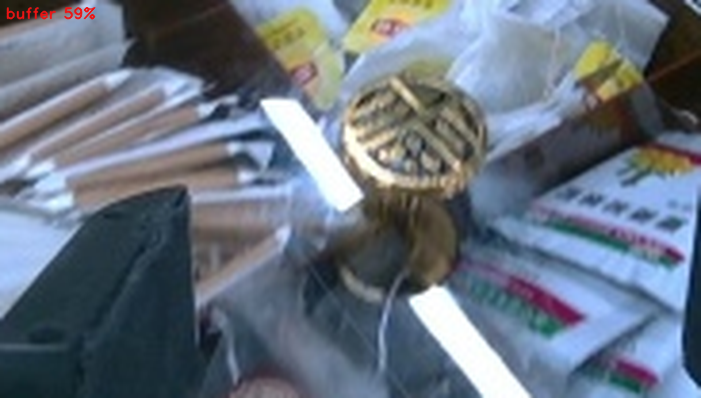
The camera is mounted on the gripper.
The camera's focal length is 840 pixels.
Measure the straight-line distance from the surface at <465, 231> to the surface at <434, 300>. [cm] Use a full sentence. The surface at <434, 300> lies at a distance from the surface at <465, 231> of about 4.1 centimeters.
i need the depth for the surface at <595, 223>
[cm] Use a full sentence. The z-distance from the camera to the surface at <595, 223> is 22.7 centimeters.
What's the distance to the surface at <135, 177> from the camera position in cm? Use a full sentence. The photo places the surface at <135, 177> at a depth of 22.2 centimeters.
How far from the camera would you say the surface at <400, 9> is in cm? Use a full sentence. The photo places the surface at <400, 9> at a depth of 26.2 centimeters.
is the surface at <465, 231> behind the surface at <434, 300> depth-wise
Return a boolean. true
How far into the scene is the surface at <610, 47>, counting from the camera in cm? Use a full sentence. Along the camera's viewing axis, the surface at <610, 47> is 27.1 centimeters out.
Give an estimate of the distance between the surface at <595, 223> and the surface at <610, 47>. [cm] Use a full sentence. The real-world distance between the surface at <595, 223> and the surface at <610, 47> is approximately 7.4 centimeters.
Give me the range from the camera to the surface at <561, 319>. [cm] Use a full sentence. The estimated depth of the surface at <561, 319> from the camera is 20.1 centimeters.
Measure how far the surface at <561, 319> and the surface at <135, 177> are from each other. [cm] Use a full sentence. The Euclidean distance from the surface at <561, 319> to the surface at <135, 177> measures 11.5 centimeters.
